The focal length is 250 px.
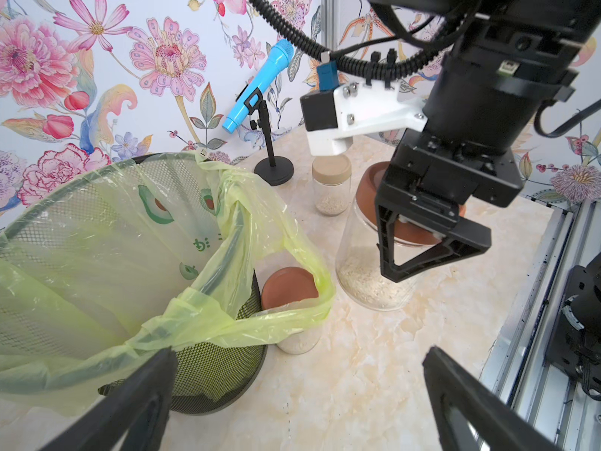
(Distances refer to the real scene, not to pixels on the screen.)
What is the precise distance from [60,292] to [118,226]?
0.086 metres

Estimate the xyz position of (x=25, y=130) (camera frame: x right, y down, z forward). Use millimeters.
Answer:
(-458, -149, 417)

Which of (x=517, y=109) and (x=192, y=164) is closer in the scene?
(x=517, y=109)

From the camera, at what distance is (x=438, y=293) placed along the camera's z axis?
45.2cm

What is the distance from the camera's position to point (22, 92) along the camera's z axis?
396 mm

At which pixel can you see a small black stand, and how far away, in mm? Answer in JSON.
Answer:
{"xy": [274, 169], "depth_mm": 695}

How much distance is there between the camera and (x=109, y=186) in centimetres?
30.0

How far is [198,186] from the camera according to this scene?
0.321 metres

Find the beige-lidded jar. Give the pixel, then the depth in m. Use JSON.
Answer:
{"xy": [330, 187], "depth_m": 0.519}

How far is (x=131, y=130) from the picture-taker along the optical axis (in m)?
0.526

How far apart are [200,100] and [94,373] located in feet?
1.911

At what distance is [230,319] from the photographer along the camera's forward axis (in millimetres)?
209

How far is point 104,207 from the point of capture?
303 millimetres

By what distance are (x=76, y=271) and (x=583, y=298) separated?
68.9 centimetres

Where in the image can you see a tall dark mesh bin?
(217, 374)

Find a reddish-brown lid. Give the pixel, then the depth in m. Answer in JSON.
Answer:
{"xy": [288, 288], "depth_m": 0.352}

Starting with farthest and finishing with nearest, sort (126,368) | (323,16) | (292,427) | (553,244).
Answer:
(323,16) > (553,244) > (292,427) > (126,368)

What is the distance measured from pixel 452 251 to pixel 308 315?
12.7cm

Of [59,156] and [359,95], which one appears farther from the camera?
[59,156]

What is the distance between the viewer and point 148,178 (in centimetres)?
31.2

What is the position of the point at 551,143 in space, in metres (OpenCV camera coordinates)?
(0.557, -0.170, 0.556)
